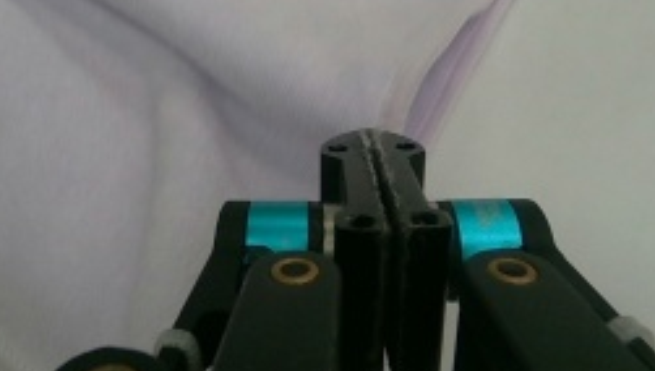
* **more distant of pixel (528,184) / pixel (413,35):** pixel (413,35)
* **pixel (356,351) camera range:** 8.5 cm
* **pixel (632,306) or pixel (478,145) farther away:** pixel (478,145)
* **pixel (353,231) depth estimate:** 8.1 cm
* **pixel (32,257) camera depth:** 14.3 cm
